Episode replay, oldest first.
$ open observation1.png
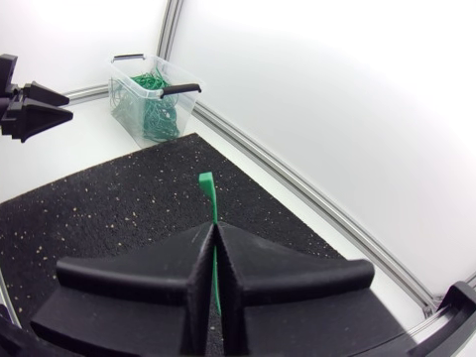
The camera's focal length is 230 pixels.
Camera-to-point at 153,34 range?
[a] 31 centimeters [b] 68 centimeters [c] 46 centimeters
b
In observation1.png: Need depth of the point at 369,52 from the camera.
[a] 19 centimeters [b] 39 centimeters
b
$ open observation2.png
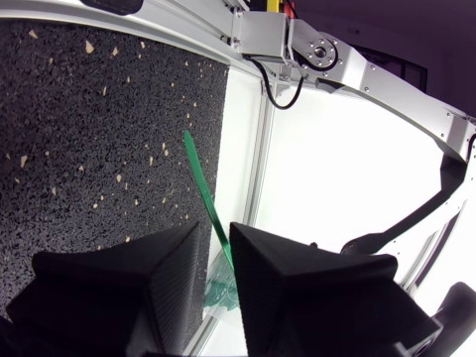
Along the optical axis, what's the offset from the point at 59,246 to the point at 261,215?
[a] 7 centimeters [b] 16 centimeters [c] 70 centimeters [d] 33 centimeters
c
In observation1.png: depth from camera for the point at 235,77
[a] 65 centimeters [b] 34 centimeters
a
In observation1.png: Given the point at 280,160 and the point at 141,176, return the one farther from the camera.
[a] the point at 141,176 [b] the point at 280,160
b
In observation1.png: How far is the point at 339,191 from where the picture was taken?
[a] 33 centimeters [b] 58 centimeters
b
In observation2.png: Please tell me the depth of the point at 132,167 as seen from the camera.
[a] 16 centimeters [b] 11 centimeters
a
